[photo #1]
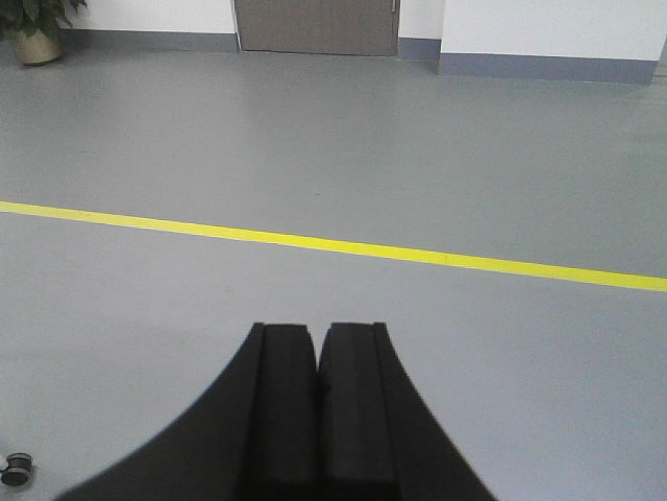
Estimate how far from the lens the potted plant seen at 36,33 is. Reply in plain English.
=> I'd say 2.93 metres.
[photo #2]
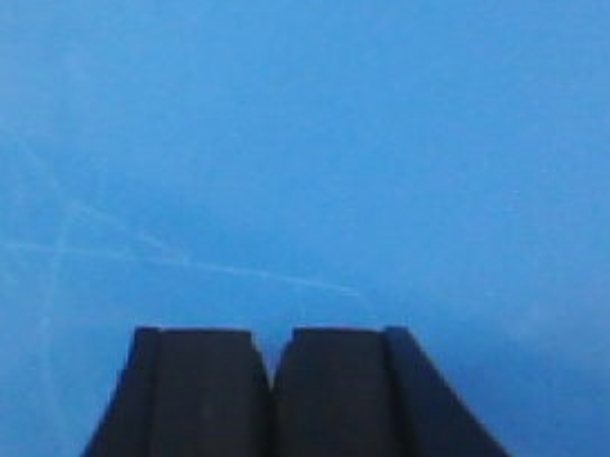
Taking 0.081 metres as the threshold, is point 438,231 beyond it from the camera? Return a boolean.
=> True
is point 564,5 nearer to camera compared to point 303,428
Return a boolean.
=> False
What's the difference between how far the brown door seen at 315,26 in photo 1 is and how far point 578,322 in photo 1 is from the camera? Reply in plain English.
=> 1.68 metres.
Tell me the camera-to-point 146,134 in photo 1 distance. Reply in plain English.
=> Maybe 2.27 metres.
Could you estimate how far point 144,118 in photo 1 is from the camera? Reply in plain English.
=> The camera is 2.42 metres from point 144,118 in photo 1.
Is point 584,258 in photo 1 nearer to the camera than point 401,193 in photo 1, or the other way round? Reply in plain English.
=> Point 584,258 in photo 1 is the nearer one.
